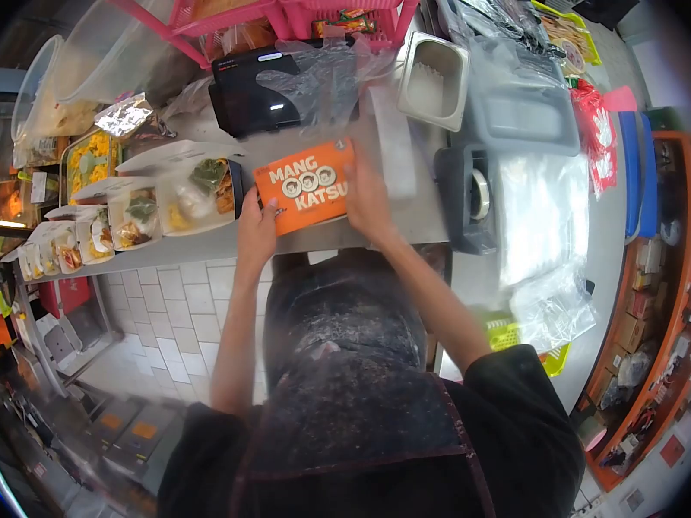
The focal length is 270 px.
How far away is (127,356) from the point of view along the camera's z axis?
1.310 metres

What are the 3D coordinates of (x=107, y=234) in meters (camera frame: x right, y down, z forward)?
(-0.565, -0.065, 0.442)

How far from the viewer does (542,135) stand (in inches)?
15.08

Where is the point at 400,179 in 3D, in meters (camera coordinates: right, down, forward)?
(0.092, -0.133, 0.429)

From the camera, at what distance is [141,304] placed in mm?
1324

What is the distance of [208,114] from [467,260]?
65.3 centimetres

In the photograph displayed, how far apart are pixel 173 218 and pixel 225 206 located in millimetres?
134

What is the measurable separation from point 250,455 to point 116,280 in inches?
70.23

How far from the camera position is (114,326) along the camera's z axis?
126.8cm

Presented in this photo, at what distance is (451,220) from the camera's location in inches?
18.73

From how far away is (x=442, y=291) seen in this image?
0.375m

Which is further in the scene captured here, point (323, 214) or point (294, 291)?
point (294, 291)

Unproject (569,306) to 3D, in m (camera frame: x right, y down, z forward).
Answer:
(0.564, 0.112, 0.485)

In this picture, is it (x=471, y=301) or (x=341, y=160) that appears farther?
(x=471, y=301)

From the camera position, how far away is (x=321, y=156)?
16.36 inches

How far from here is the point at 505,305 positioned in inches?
20.44

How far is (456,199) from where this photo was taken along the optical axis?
457 mm

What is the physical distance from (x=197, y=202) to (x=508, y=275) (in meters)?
0.651

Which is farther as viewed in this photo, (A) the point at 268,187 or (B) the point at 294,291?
(B) the point at 294,291

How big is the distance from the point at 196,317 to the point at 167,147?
4.422 feet

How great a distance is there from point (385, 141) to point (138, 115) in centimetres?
48.9
